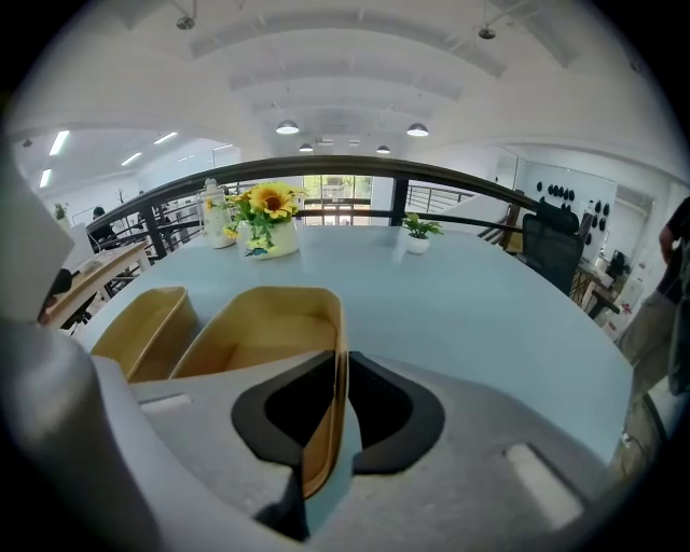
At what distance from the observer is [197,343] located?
0.121 meters

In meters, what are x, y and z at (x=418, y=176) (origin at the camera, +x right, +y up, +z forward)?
(0.348, 0.422, 0.601)

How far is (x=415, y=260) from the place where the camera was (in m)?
0.365

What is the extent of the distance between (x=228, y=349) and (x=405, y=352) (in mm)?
192

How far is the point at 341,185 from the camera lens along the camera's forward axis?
17.834 ft

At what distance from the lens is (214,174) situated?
1.770 feet

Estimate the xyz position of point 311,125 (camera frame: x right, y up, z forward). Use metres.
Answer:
(-0.863, 4.755, 4.129)

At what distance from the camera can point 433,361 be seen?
0.496ft

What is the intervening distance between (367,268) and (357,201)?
19.518ft

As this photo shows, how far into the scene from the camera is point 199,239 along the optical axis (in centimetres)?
49.8

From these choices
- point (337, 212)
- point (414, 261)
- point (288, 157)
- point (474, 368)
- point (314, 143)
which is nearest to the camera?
point (474, 368)

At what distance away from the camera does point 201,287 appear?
25.9cm

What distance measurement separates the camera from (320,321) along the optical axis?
175 mm

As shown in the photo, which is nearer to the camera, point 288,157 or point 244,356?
point 244,356

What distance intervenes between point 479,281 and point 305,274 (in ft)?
1.193

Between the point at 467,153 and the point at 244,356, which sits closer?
the point at 244,356

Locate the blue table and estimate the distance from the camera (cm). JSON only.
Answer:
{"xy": [486, 314], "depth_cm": 20.6}

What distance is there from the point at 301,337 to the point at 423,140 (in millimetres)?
6223
